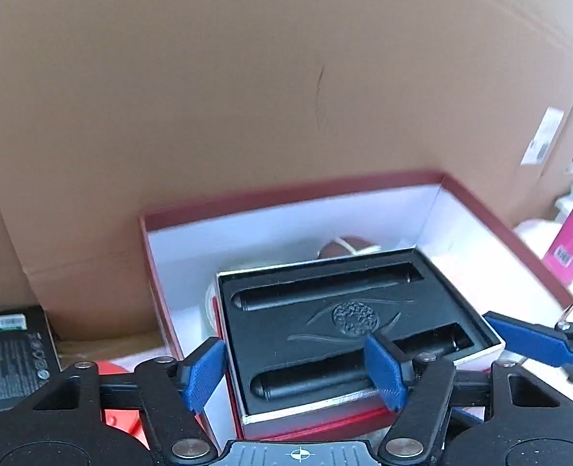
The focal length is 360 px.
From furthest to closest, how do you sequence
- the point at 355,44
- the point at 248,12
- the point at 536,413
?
the point at 355,44, the point at 248,12, the point at 536,413

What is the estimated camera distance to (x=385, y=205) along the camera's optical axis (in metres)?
0.326

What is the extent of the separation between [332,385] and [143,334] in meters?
0.209

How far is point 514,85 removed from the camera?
0.323 meters

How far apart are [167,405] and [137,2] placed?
180 millimetres

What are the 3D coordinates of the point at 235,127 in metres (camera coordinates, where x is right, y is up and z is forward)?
(-0.032, 0.067, 0.222)

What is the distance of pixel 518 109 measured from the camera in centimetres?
35.4

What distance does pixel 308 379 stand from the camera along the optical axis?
0.447ft

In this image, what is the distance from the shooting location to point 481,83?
11.68 inches

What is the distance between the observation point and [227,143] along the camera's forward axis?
0.227 meters

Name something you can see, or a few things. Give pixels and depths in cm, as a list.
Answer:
- red container (502, 236): 28.9 cm

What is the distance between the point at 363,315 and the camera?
161 mm

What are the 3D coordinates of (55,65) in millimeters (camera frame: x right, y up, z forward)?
(-119, 88, 145)

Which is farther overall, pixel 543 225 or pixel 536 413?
pixel 543 225

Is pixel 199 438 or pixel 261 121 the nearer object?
pixel 199 438

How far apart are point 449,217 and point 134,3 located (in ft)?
1.073

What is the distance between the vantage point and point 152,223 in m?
0.224

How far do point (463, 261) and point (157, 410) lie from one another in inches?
12.64
